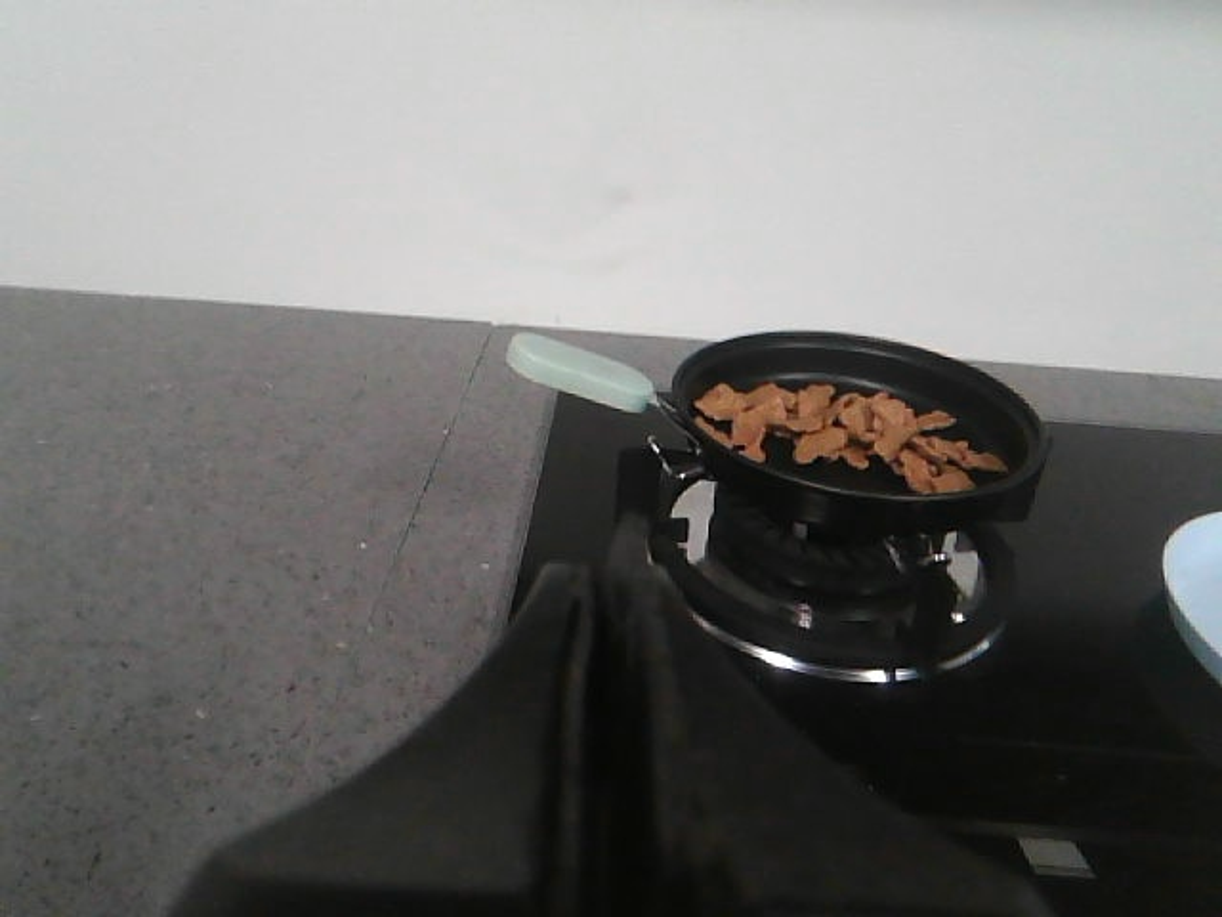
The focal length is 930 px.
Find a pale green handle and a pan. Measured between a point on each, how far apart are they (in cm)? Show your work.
Pale green handle: at (548, 362), depth ≈ 38.5 cm
Pan: at (846, 501), depth ≈ 35.9 cm
Gap in the image plane ≈ 12.8 cm
Depth gap = 38.5 - 35.9 = 2.6 cm
Total distance = √(gap in the image plane² + depth gap²) = √(12.8² + 2.6²) = 13.1 cm
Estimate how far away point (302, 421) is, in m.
0.565
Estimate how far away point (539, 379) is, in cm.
39.0
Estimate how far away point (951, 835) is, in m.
0.332
